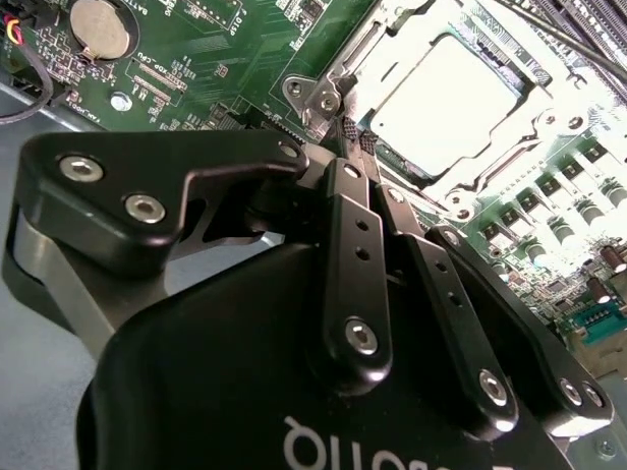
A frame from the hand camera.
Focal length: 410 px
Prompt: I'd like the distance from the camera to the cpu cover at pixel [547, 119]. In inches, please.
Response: 5.9 in.

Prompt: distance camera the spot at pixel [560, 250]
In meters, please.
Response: 0.195 m.

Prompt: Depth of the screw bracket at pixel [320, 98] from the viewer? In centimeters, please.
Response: 14.8 cm.

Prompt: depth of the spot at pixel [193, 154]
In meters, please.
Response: 0.094 m.

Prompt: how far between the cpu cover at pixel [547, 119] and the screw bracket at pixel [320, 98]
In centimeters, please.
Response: 8.6 cm.

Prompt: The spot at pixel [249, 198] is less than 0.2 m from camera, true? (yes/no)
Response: Yes.

